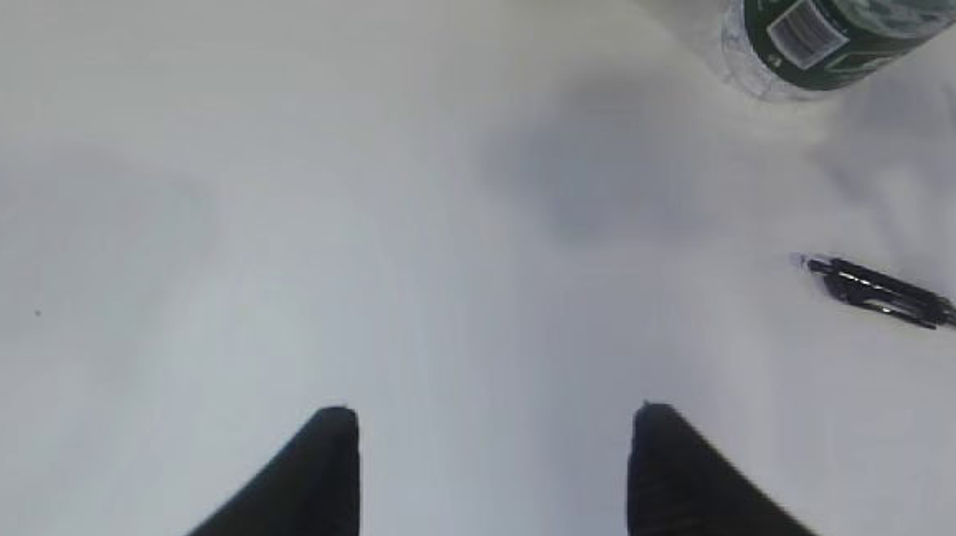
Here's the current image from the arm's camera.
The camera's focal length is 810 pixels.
[request] If we only count the gripper's forward direction, how far is the pen seen at (902, 302) from the fingertips? I need it in cm.
[reply] 20.1
[request] From the wrist camera, does the pen seen at (902, 302) show up left or right of the gripper?
[reply] right
